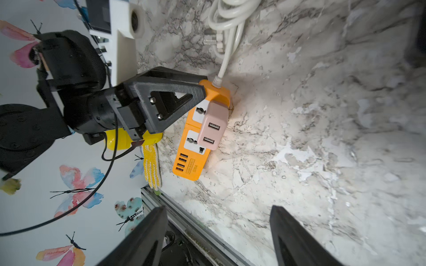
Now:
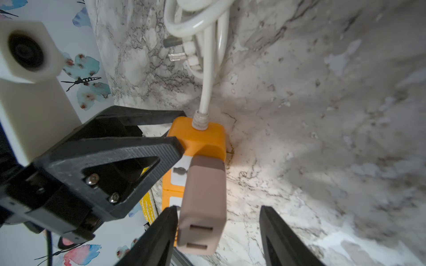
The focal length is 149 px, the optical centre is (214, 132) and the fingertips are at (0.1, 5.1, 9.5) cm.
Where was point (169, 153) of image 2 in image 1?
[199, 93]
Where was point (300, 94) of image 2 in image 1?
[274, 71]
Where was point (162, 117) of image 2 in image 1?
[192, 78]
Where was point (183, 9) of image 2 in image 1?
[220, 16]
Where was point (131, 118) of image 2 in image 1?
[173, 74]
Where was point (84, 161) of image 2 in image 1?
[152, 87]
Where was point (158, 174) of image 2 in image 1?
[188, 108]
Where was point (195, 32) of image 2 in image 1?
[225, 29]
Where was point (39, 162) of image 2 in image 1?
[128, 81]
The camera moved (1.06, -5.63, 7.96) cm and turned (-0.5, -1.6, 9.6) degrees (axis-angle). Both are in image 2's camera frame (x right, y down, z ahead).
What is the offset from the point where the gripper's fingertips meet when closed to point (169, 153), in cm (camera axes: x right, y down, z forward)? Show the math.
Same point in image 1: (199, 93)
Lens distortion: small, but non-square pixels can throw off triangulation
Depth by eye ≈ 10.3 cm
Right of the camera = (x - centre x) × depth / focal length = (169 - 214) × 10.3 / 149 = -3.1 cm
Down from the camera = (y - centre y) × depth / focal length = (153 - 132) × 10.3 / 149 = 1.5 cm
Offset = (right, down, depth) - fingertips = (-3.1, 1.5, 10.3) - (0.1, 5.1, 9.5) = (-3.2, -3.6, 0.8) cm
Between the fingers? no
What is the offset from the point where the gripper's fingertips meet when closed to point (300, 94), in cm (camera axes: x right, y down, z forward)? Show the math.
Same point in image 1: (274, 71)
Lens distortion: small, but non-square pixels can throw off triangulation
Depth by eye ≈ 9.0 cm
Right of the camera ≈ 5.2 cm
Down from the camera ≈ -2.1 cm
Offset = (right, down, depth) - fingertips = (5.2, -2.1, 9.0) - (0.1, 5.1, 9.5) = (5.1, -7.2, -0.5) cm
Between the fingers? no
